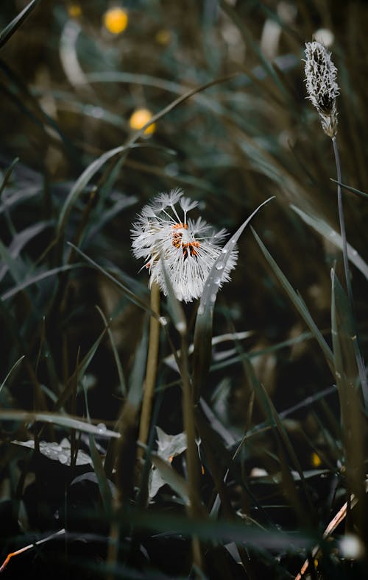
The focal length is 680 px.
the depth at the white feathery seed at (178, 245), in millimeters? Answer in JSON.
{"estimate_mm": 273}

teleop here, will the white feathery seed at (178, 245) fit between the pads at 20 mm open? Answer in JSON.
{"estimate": false}

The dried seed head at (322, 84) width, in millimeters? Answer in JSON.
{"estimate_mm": 11}

